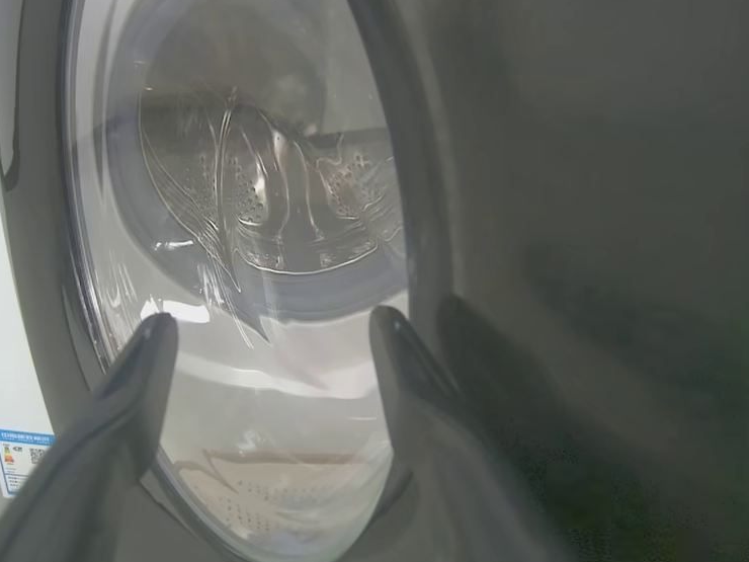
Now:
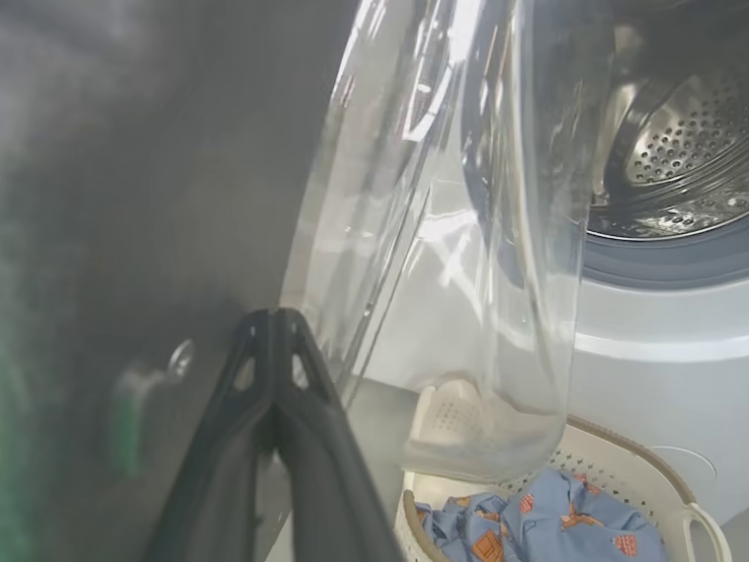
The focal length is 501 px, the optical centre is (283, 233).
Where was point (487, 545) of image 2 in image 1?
out of view
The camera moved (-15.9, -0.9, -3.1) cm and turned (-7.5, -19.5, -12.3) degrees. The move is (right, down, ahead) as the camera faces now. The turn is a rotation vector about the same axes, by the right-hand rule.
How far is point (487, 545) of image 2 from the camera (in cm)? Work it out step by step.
Same point in image 1: out of view, so can't triangulate
Depth ≈ 48.2 cm
